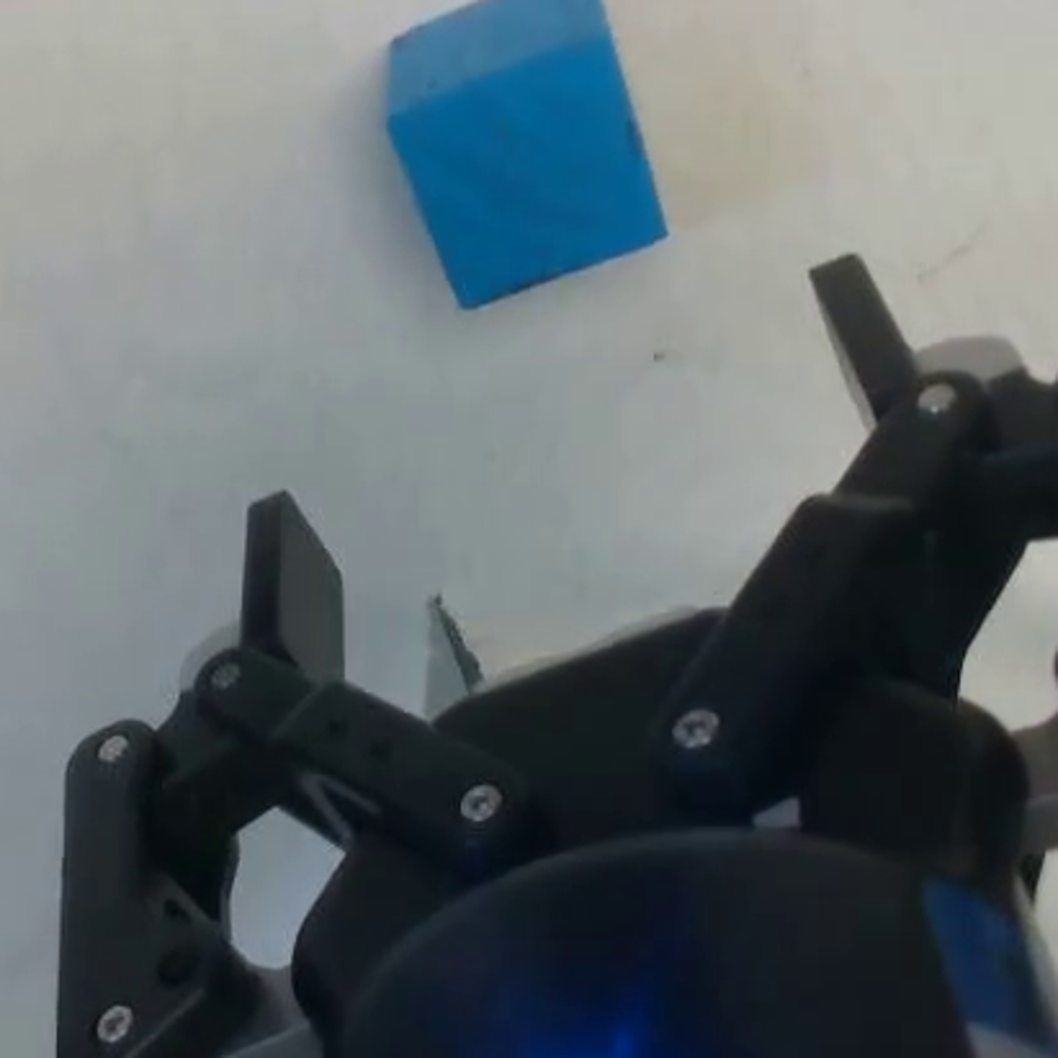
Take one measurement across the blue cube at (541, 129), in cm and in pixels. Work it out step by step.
Actual size ~ 4.8 cm
Opposite edges: (408, 177), (629, 98)
Apparent size = sqrt((629 - 408)**2 + (177 - 98)**2) = 235 px
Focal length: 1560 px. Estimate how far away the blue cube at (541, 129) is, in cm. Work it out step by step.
Distance from the camera = focal length * actual size / apparent size = 1560 * 4.8 / 235 = 31.9 cm
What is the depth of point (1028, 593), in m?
0.462
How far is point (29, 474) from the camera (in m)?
0.448
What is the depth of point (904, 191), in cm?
38.6
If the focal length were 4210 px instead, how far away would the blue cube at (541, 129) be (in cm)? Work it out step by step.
Distance from the camera = focal length * actual size / apparent size = 4210 * 4.8 / 235 = 86.0 cm
